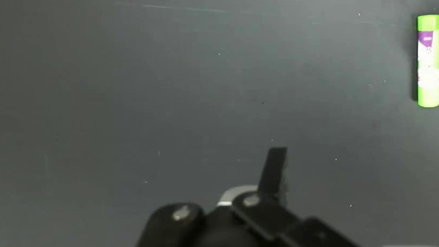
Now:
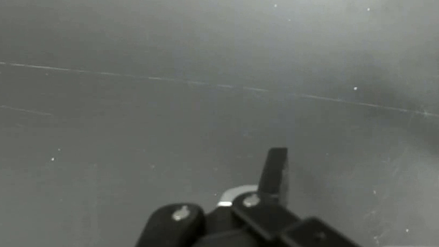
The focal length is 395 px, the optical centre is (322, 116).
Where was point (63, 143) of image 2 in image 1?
[223, 48]
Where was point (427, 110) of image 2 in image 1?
[393, 24]
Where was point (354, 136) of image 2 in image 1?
[359, 38]
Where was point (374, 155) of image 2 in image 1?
[369, 46]
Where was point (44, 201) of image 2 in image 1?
[215, 76]
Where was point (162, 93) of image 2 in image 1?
[269, 21]
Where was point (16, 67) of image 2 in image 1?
[200, 12]
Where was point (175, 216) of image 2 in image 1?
on the gripper
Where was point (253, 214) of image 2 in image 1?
on the gripper
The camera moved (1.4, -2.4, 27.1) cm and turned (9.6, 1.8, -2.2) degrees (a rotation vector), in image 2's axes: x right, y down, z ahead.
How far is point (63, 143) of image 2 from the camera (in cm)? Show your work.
Same point in image 1: (223, 48)
Lens distortion: small
Without the rotation = (223, 48) rotated by (-9.6, -1.8, 2.2) degrees = (213, 111)
Shift in x = 213 - 63 = 150 px
Pixels from centre = 213 - 322 = -109 px
Depth = (focal length * move right - pixels from centre * move ahead) / shift = (395 * 1.4 - (-109) * 27.1) / 150 = (553 - (-2953.9)) / 150 = 3506.9 / 150 = 23.4 cm
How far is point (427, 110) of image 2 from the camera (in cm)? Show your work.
Same point in image 1: (393, 24)
Lens distortion: small
Without the rotation = (393, 24) rotated by (-9.6, -1.8, 2.2) degrees = (381, 94)
Shift in x = 381 - 427 = -46 px
Pixels from centre = 381 - 322 = 59 px
Depth = (focal length * move right - pixels from centre * move ahead) / shift = (395 * 1.4 - 59 * 27.1) / (-46) = (553 - 1598.9) / (-46) = -1045.9 / (-46) = 22.7 cm
